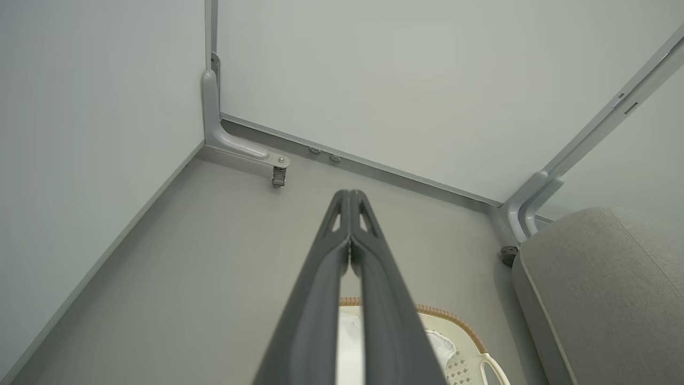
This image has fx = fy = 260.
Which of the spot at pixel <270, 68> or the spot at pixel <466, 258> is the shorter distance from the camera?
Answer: spot at pixel <270, 68>
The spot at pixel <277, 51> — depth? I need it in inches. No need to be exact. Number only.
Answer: 24
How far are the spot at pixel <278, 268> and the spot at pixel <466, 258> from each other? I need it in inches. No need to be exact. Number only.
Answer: 21
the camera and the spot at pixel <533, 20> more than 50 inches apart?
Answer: no
